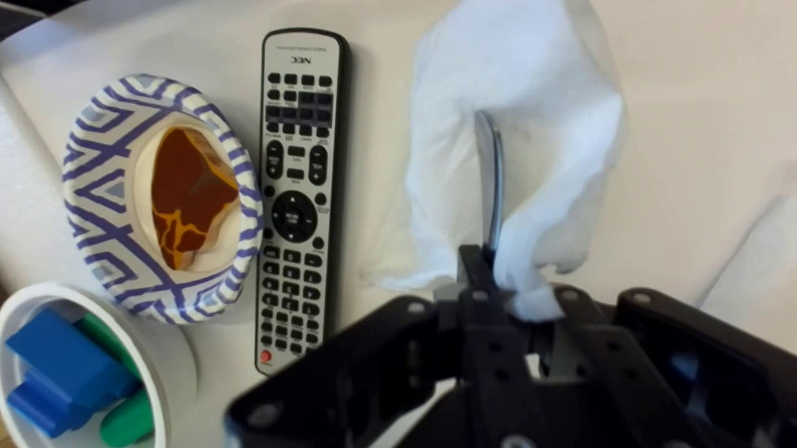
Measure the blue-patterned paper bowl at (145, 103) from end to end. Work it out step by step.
True size ≈ 15.1 cm
Endpoints: (134, 74), (190, 322)
Size in pixels = √((190 − 134)² + (322 − 74)²) = 254 px
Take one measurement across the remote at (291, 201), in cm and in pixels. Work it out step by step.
True size ≈ 4.5 cm
Endpoints: (264, 201), (342, 203)
Size in pixels = √((342 − 264)² + (203 − 201)²) = 78 px
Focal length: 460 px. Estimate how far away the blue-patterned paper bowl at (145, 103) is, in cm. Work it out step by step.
Depth = focal length × true size ÷ size in pixels = 460 × 15.1 ÷ 254 = 27.3 cm
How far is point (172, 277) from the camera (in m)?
0.311
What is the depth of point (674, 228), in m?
0.211
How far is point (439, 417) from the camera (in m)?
0.085
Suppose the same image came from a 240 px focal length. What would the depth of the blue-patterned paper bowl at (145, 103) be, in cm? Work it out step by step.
Depth = focal length × true size ÷ size in pixels = 240 × 15.1 ÷ 254 = 14.3 cm
